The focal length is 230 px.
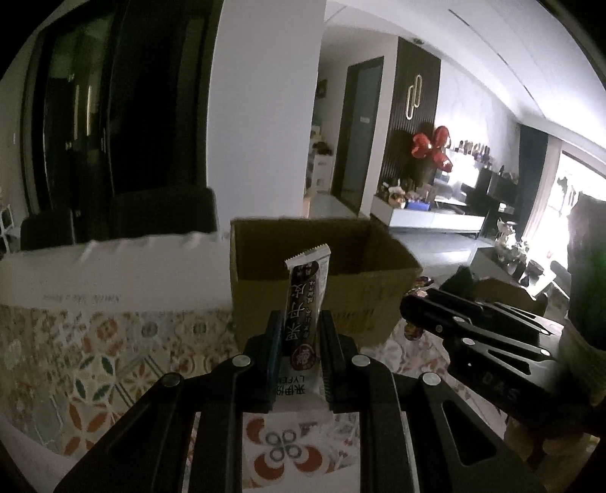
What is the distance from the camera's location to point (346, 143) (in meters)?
3.12

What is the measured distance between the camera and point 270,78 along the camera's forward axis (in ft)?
3.25

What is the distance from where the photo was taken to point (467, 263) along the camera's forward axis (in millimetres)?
2249

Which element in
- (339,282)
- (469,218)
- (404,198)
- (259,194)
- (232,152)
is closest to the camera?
(339,282)

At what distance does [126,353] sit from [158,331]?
7.0 centimetres

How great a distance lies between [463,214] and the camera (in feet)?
8.20

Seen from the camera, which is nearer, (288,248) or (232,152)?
(288,248)

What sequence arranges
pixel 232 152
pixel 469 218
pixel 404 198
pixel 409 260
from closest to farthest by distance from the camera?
pixel 409 260, pixel 232 152, pixel 404 198, pixel 469 218

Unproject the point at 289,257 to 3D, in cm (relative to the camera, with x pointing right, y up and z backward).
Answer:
(-1.8, 0.1, -37.8)

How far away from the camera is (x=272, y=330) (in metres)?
0.10

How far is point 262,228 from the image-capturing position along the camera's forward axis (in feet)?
1.12

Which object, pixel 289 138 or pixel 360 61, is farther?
pixel 360 61

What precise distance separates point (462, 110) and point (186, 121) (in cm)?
316.2

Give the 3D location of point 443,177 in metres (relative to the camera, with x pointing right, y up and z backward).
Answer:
(1.831, 1.034, -2.456)

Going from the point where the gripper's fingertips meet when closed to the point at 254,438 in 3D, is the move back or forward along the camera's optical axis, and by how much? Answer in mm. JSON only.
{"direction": "forward", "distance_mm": 76}

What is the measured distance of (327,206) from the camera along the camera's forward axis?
10.051ft

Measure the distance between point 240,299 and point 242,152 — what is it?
1.19m

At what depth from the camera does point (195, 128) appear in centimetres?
109.4

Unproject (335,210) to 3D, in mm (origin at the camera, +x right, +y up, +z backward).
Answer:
(448, 615, -2969)

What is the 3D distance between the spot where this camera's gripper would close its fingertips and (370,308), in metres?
0.17

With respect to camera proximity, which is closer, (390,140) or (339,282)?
(339,282)

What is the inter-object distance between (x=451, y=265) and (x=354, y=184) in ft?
5.43

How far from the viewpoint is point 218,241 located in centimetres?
57.2

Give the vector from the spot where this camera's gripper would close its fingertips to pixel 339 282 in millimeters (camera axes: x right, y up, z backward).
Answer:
(40, 10, -108)

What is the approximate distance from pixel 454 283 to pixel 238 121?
1234 mm

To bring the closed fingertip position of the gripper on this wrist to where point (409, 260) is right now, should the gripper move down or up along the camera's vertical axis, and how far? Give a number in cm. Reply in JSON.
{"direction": "up", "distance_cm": 3.2}

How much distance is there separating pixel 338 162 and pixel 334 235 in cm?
329.4
